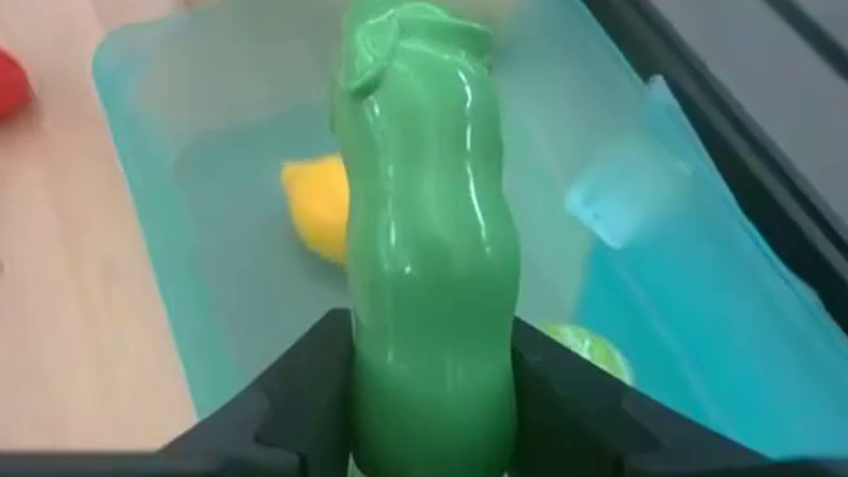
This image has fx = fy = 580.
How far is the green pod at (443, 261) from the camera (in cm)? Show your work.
True span ≈ 2.7 cm
Edges: (347, 264), (519, 260)
Span in the image = √((519 - 347)² + (264 - 260)²) = 172 px
Depth = focal length × true span / span in the image = 580 × 2.7 / 172 = 9.1 cm
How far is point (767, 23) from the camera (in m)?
0.38
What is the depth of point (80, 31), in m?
0.30
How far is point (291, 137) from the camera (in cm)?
27.9
